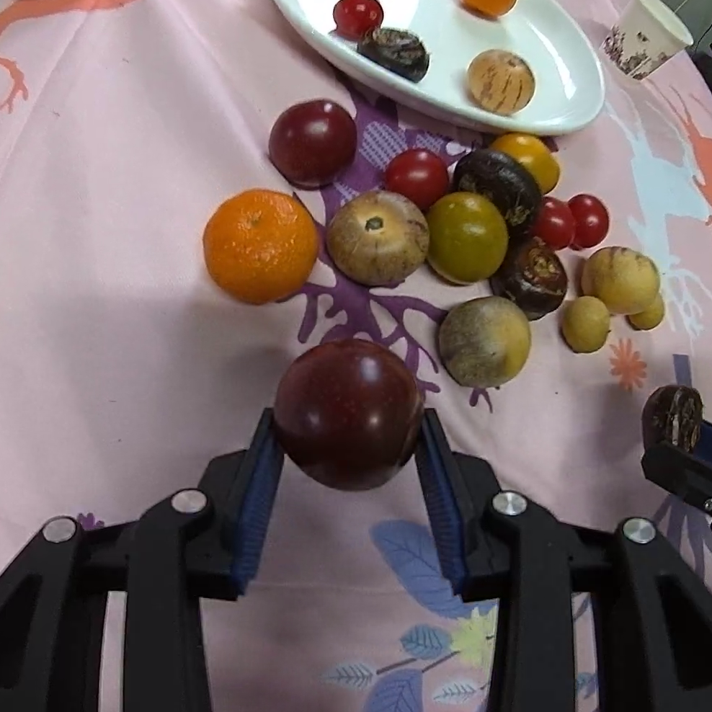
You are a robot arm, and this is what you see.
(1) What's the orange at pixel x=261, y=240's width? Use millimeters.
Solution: Roughly 44 millimeters.
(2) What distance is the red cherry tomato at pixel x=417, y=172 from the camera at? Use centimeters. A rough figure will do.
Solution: It's 20 centimeters away.
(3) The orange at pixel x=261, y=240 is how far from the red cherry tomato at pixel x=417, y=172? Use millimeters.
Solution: My estimate is 83 millimeters.
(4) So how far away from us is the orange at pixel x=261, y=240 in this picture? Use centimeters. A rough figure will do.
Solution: Somewhere near 16 centimeters.
